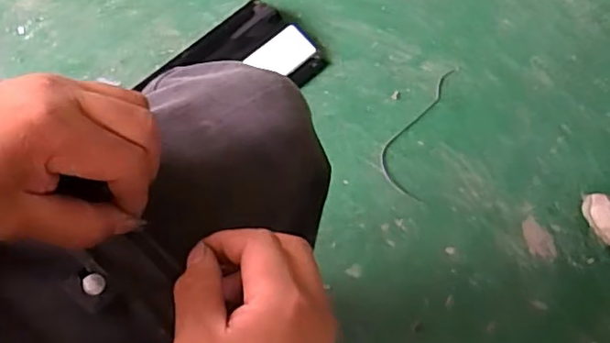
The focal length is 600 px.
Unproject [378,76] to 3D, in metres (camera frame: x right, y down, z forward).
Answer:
(0.145, -0.186, 1.176)

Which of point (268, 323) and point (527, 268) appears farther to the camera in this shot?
point (527, 268)

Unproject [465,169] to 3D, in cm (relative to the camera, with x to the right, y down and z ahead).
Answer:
(29.2, -0.4, 108.7)

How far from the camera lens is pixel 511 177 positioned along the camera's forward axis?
3.561ft

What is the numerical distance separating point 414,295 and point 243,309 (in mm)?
738

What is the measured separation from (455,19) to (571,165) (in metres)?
0.374

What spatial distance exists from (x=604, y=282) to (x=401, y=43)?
0.575 m

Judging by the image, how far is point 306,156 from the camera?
42.5 cm

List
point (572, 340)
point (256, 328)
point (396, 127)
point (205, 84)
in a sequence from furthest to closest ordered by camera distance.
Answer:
point (396, 127)
point (572, 340)
point (205, 84)
point (256, 328)

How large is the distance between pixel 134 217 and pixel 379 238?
2.397 ft

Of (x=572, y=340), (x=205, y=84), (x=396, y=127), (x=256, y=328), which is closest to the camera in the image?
(x=256, y=328)

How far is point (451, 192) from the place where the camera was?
1.069 meters

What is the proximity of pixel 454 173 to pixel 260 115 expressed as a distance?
736 mm

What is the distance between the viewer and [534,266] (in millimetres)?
1017

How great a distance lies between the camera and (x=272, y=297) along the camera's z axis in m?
0.296

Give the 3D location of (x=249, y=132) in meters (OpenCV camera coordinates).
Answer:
(-0.037, -0.026, 0.405)

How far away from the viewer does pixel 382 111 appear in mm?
1138

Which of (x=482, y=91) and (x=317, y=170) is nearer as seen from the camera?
(x=317, y=170)

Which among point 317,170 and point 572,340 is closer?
point 317,170

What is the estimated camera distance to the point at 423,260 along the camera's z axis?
1018mm

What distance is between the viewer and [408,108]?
1140 millimetres

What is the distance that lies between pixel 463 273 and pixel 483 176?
0.188 metres

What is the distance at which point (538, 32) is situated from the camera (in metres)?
1.207
